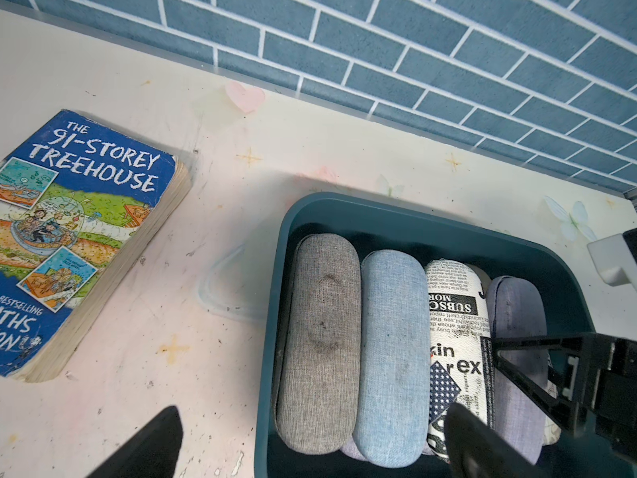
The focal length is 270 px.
The real-world distance between the point at <455, 297> and the paperback book @ <46, 235> is approximately 34.7 cm.
The range from the camera to the point at <481, 452> is 7.1 cm.
The point at <203, 245> is more remote from the camera than the point at <102, 295> by 5.9 cm.
Looking through the camera, the point at <3, 57> is about 29.1 cm away.
A straight line from the point at <203, 245> to the point at <3, 57> would be 29.0 cm long.
From the viewpoint of this photo, the paperback book @ <46, 235> is 21.1 cm away.
